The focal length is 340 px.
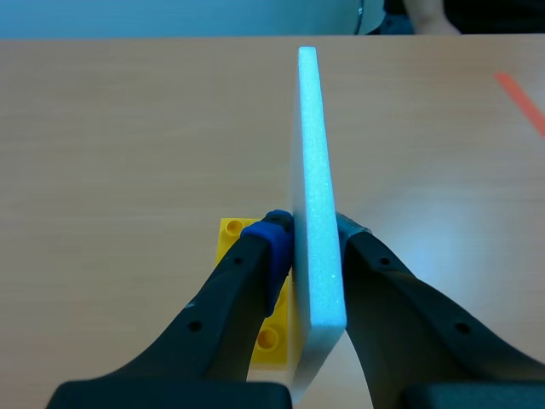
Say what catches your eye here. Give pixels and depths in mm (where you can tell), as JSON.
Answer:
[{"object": "yellow brick", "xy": [231, 238]}, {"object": "white card", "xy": [317, 196], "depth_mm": 95}]

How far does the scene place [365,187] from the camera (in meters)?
0.29

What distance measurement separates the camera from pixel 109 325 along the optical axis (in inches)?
8.57

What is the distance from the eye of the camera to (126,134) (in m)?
0.32

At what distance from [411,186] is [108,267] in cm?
25.2

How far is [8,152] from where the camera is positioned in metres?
0.30

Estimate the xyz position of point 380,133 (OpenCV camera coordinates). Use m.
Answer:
(0.103, -0.076, 0.328)

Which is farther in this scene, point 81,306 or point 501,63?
point 501,63

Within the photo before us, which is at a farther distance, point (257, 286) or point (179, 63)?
point (179, 63)

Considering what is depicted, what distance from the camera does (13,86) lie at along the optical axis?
36.2cm

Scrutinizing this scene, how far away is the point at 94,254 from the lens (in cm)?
24.7

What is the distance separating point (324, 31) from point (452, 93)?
625 millimetres

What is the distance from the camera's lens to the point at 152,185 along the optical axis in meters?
0.28

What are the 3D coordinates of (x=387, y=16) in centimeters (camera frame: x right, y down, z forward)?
(25.5, -44.1, 75.3)

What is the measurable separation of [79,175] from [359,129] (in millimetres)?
262

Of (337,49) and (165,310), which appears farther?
(337,49)

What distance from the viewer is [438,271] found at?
0.24 metres

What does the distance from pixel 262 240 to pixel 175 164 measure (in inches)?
8.45
